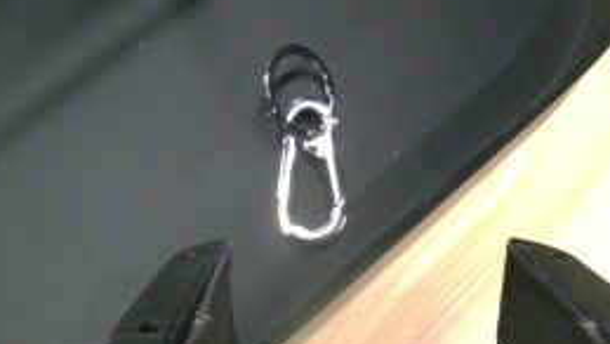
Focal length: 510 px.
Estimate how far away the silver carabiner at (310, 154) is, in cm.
17.4
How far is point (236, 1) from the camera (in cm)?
17.8
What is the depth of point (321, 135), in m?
0.175
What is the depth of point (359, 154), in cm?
17.8
